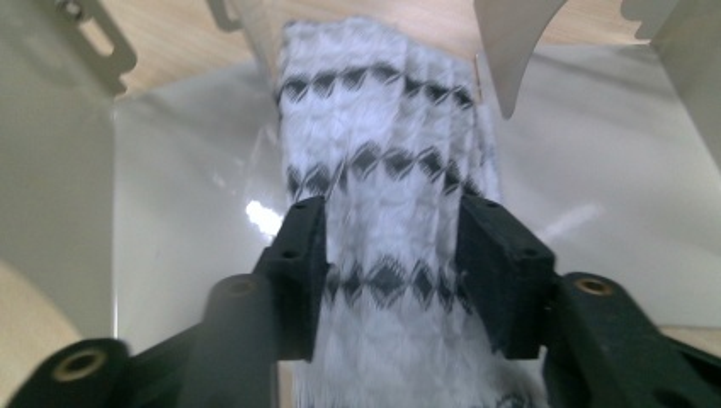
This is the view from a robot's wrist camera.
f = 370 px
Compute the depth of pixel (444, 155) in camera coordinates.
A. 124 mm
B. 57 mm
A. 124 mm
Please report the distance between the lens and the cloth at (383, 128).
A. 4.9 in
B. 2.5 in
A. 4.9 in
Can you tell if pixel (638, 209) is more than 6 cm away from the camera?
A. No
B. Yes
B. Yes
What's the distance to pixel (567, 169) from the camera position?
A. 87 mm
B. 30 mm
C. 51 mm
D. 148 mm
D. 148 mm
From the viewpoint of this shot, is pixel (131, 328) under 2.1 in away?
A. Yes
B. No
B. No
